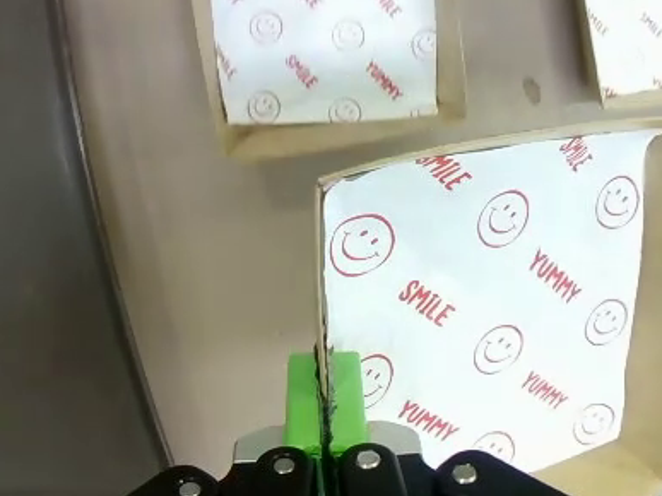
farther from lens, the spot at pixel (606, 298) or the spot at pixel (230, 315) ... spot at pixel (230, 315)
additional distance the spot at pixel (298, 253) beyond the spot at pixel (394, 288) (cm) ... 20.3
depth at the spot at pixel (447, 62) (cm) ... 32.3
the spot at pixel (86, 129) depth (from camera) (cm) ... 32.6
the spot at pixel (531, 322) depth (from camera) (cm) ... 17.4
